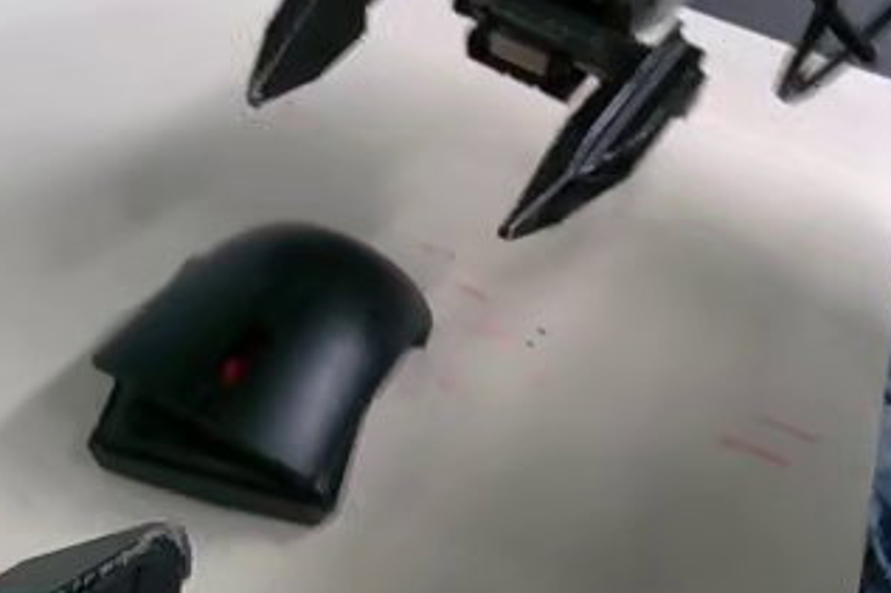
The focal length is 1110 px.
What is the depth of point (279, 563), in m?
0.249
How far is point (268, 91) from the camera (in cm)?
30.1
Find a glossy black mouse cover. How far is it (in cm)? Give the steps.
Location: (251, 366)
Opposite edges: (146, 307), (357, 423)
Size in the image = sqrt((357 - 146)**2 + (423 - 307)**2) = 241 px
Real size ~ 6.0 cm
Distance = focal length * real size / size in the image = 1110 * 6.0 / 241 = 27.6 cm
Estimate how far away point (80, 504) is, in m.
0.250
